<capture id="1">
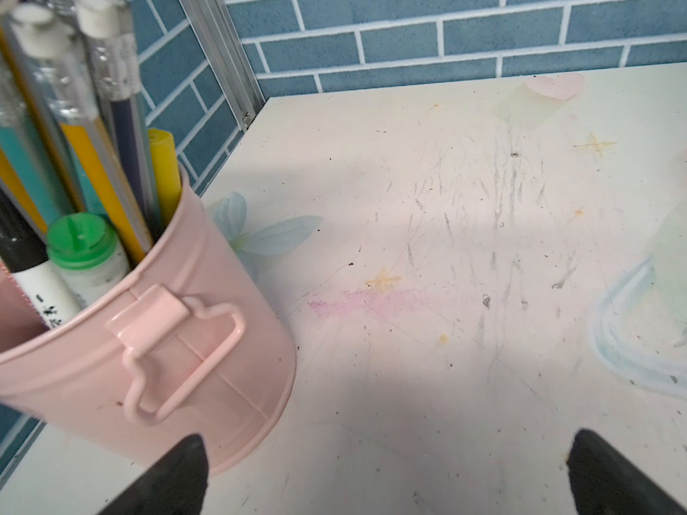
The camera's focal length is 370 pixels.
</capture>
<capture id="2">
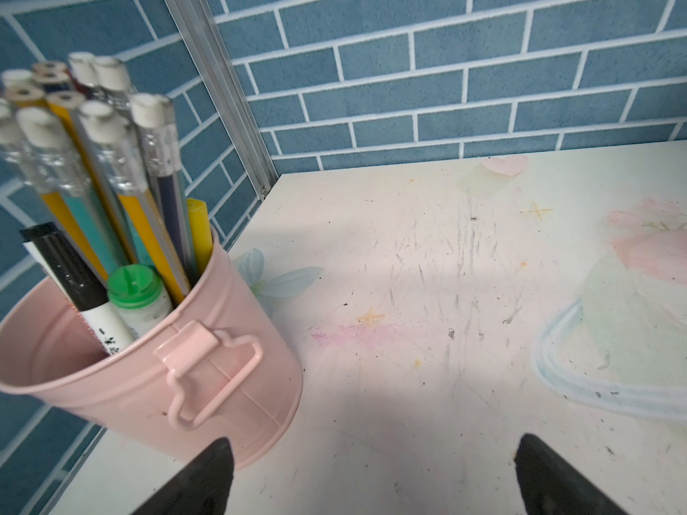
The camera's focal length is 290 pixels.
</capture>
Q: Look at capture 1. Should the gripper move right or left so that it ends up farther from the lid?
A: right
